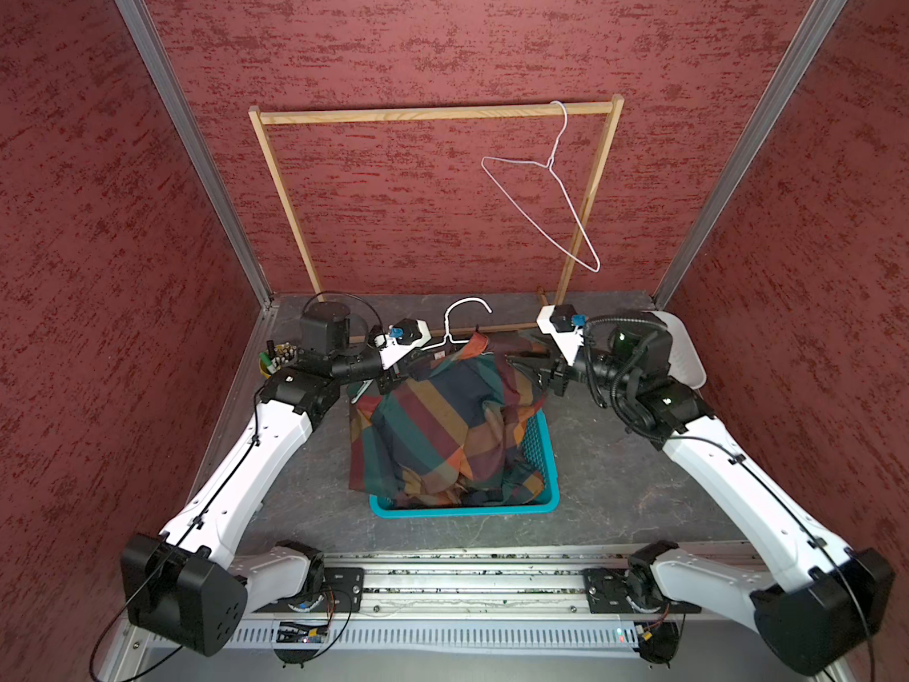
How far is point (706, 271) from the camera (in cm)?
107.0
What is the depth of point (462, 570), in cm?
79.0
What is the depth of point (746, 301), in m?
0.925
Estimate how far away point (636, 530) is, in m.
0.828
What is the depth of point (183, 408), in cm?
88.9
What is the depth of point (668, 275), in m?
1.189
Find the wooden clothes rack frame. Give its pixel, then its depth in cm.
(612, 104), 69.1 cm
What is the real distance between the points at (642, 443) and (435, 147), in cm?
81.6
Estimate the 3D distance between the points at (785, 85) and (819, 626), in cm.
91.6
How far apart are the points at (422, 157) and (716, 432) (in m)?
0.767
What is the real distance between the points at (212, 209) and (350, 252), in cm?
34.3
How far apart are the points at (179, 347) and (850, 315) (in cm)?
125.2
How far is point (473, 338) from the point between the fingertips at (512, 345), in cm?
6.6
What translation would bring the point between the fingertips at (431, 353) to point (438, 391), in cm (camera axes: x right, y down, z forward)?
1.1, 7.0, 2.5
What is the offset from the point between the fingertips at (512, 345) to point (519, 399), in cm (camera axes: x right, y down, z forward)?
1.8, 9.4, 3.2
